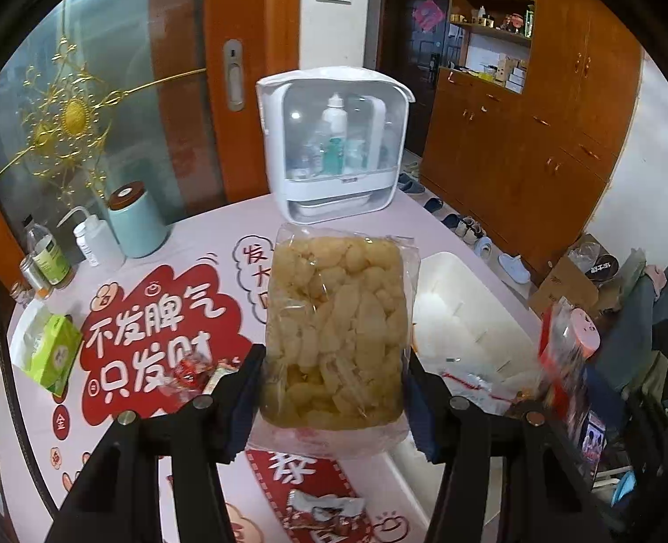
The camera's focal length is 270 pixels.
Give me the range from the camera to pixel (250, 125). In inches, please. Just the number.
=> 20.2
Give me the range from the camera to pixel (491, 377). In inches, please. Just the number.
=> 12.8
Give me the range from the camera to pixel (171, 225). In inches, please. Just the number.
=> 21.5
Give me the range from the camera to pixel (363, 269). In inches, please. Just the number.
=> 4.5
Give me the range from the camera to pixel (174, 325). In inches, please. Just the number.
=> 14.7
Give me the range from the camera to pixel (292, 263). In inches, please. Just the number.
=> 4.5
